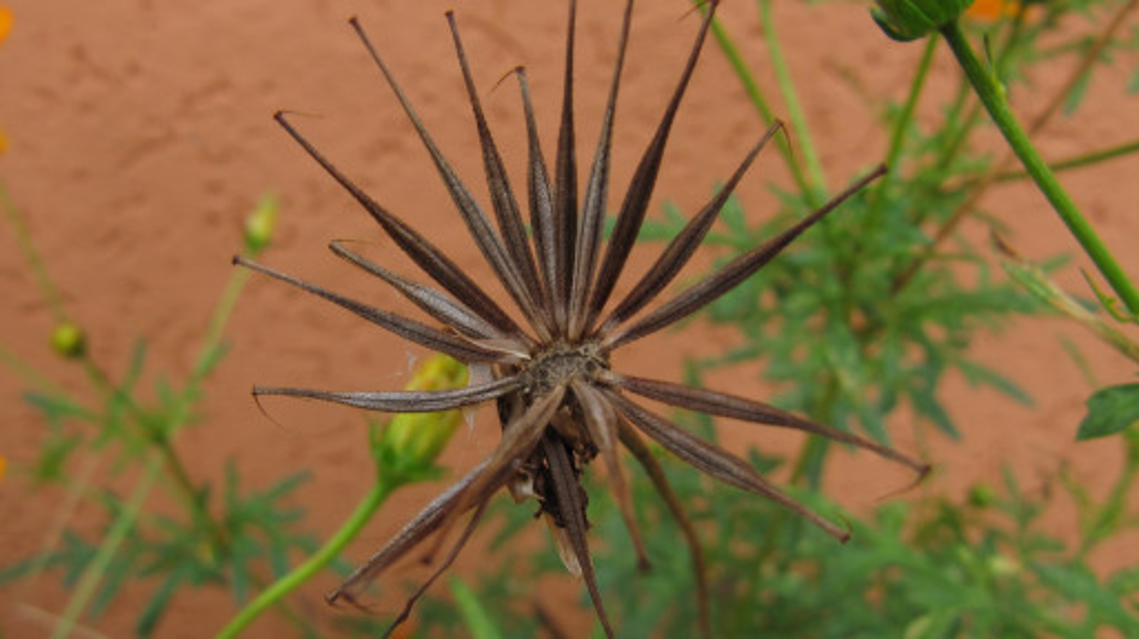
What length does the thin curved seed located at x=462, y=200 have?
It comes to about 2 cm.
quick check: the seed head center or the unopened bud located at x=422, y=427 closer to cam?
Going with the seed head center.
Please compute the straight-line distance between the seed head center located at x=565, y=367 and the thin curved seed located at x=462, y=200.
Close to 1 cm.
